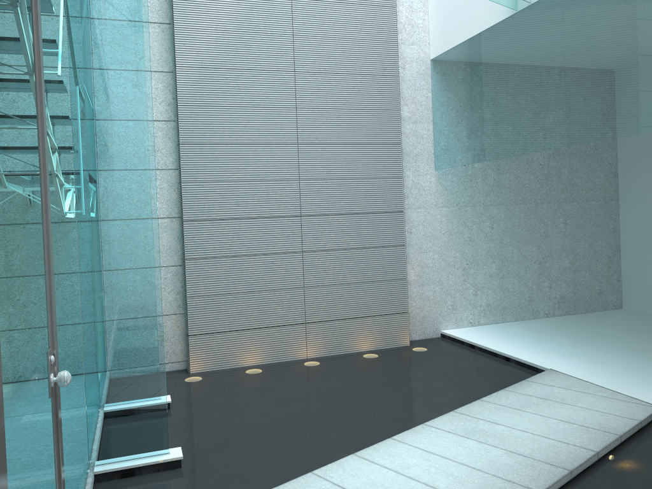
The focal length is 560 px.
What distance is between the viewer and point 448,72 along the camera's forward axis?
5.20m

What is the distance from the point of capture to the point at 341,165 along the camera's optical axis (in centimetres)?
499

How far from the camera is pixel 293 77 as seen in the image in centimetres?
485

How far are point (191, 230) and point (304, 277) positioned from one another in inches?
40.9

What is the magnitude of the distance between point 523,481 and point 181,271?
317cm

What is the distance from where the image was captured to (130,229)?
2.81 m

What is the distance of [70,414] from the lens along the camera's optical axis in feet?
7.09

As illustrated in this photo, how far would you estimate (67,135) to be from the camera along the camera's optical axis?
2526mm

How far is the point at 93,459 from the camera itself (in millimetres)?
2758

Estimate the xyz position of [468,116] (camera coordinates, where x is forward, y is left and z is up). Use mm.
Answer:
(4918, -1246, 942)

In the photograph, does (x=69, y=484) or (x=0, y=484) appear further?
(x=69, y=484)

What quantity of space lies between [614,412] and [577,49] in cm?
227

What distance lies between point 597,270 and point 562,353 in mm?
2062

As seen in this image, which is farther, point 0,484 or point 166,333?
point 166,333

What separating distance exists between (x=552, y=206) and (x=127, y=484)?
16.1 ft

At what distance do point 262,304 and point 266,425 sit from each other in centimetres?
149

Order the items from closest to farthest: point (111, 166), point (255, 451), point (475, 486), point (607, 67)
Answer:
point (475, 486), point (111, 166), point (255, 451), point (607, 67)

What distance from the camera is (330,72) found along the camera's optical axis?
4968mm

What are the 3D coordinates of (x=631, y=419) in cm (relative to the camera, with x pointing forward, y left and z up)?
(306, -166, -106)

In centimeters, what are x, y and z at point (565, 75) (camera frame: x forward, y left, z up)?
(381, -162, 101)

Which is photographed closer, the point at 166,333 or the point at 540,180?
the point at 166,333

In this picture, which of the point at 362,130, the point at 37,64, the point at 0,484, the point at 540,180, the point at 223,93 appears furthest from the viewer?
the point at 540,180

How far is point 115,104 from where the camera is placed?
279 cm
